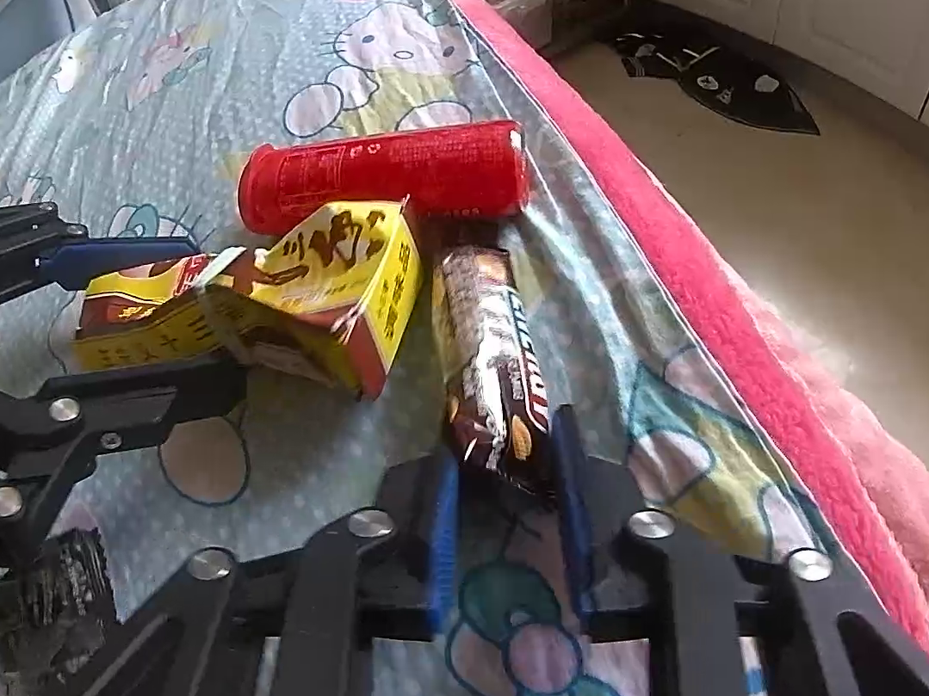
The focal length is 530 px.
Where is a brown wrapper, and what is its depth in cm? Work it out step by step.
Position in the image: (492, 366)
Edge pixels: (445, 378), (539, 366)
Apparent size = √((539 - 445)² + (378 - 366)²) = 95 px
Physical size ≈ 2.2 cm
Distance = focal length · physical size / apparent size = 530 · 2.2 / 95 = 12.3 cm
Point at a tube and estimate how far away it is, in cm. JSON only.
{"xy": [385, 176], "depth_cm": 14.9}
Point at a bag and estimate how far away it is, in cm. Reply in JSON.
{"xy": [333, 288], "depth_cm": 12.2}
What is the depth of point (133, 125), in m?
0.233
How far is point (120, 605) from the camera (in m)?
0.099
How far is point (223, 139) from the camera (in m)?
0.207
